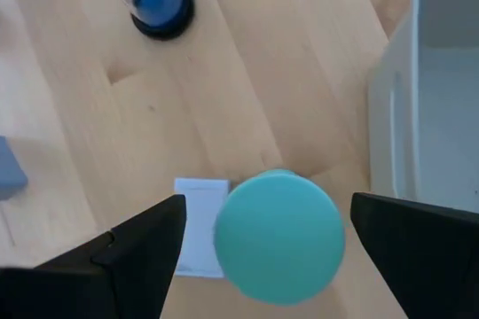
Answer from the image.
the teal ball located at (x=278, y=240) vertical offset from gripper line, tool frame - 0.3 cm down
